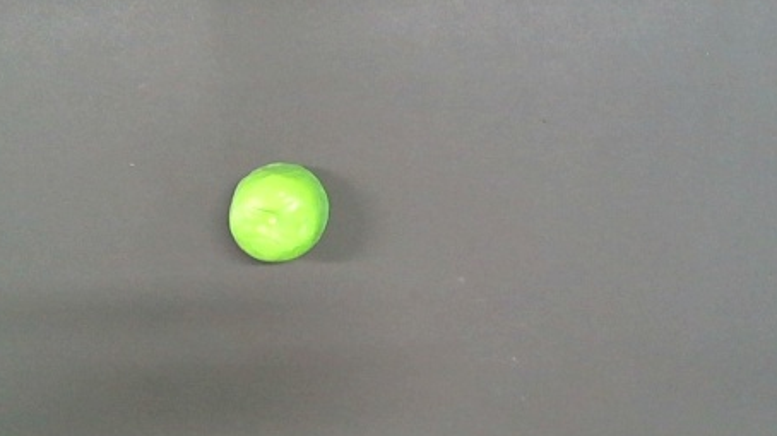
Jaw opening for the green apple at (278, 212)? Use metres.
0.078 m.
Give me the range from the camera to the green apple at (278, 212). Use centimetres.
49.1 cm.
